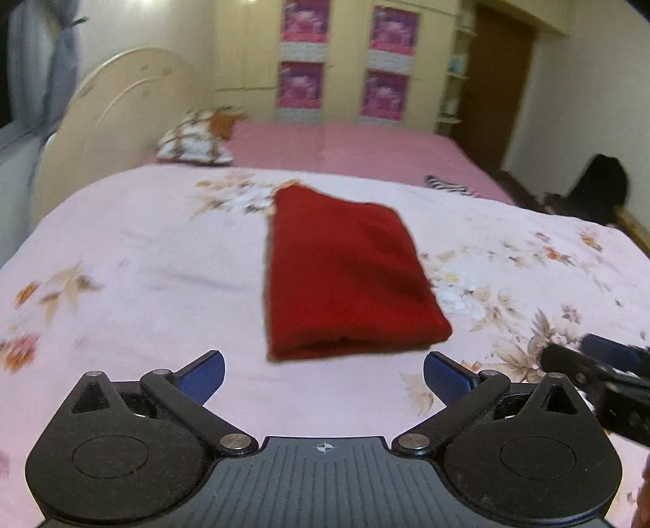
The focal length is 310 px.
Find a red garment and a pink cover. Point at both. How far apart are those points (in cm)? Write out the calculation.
Red garment: at (348, 284), depth ≈ 36.3 cm
Pink cover: at (348, 149), depth ≈ 151.4 cm
Offset across the image ≈ 71.4 cm
Depth offset = 151.4 - 36.3 = 115.1 cm
Distance = √(offset across the image² + depth offset²) = √(71.4² + 115.1²) = 135.4 cm
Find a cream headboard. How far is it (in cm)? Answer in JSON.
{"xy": [138, 96], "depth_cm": 113.1}
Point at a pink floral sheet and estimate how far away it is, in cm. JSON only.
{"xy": [145, 273], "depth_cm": 39.5}
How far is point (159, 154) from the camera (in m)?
1.202
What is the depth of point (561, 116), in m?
2.057
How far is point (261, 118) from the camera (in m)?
2.415
